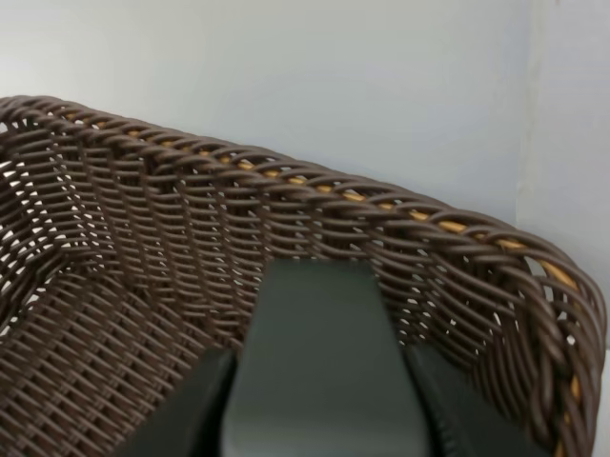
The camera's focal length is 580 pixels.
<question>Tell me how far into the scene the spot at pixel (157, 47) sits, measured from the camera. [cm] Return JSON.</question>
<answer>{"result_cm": 27.3}</answer>
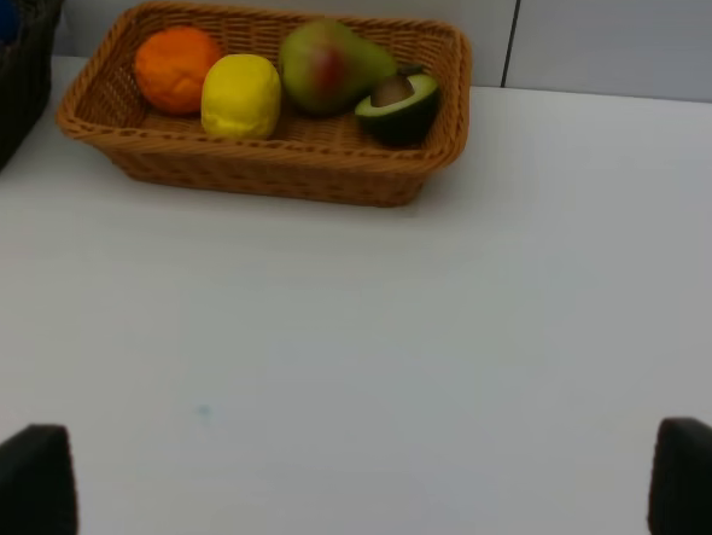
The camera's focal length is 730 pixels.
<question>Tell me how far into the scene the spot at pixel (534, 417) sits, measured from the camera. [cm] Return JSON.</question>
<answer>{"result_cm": 44.2}</answer>
